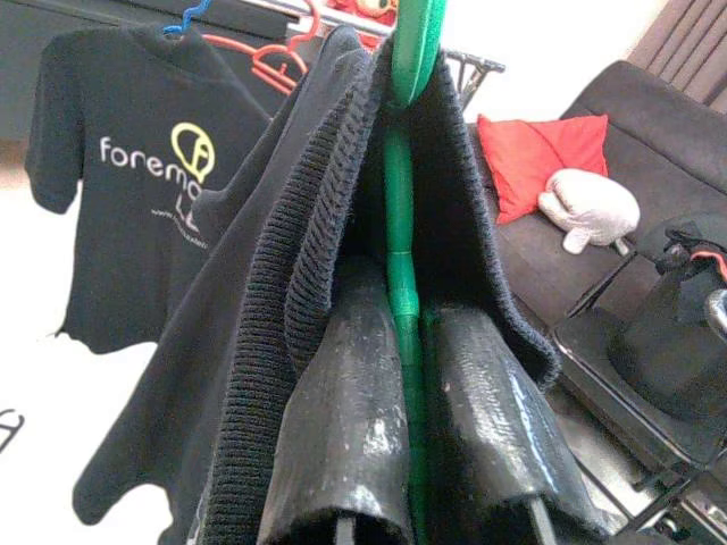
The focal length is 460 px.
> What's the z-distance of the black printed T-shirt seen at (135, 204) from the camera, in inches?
About 25.0in
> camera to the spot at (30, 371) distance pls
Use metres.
About 0.898m
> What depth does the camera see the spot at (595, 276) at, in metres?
About 1.282m
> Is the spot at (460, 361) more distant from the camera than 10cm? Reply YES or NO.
NO
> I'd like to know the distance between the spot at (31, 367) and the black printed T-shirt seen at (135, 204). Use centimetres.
About 51.9cm
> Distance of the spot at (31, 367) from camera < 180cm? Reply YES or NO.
YES
